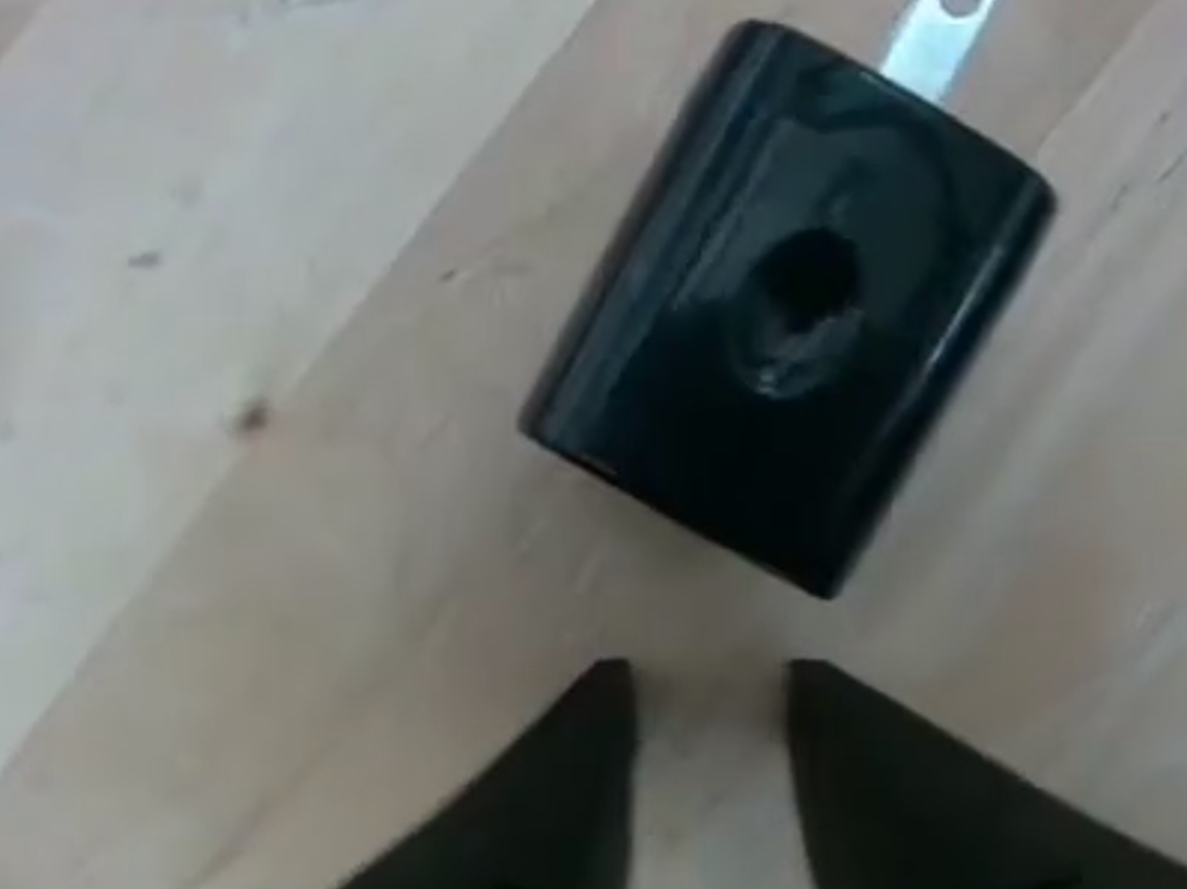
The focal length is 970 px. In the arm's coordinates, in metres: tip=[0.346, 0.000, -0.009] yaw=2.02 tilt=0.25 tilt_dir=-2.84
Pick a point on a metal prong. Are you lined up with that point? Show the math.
Metal prong: at (932, 46)
Going straight down, the gripper lands at: (698, 681)
Error right in the image ≈ 0.026 m
Error up in the image ≈ 0.072 m
Image right, in the arm's axes = (cos(yaw), sin(yaw)) = (cos(2.02), sin(2.02)) = (-0.434, 0.901)
Image up, in the arm's axes = (-sin(yaw), cos(yaw)) = (-0.901, -0.434)
Move = error right * image right + error up * image up = 0.026 * (-0.434, 0.901) + 0.072 * (-0.901, -0.434) = (-0.076, -0.008) m
Goal = tip + move = (0.346, 0.000) + (-0.076, -0.008) = (0.270, -0.008) m
Distance to move = sqrt((-0.076)^2 + (-0.008)^2) = 0.076 m
Lined up (within 0.02 m)? 0.076 >= 0.02, so no
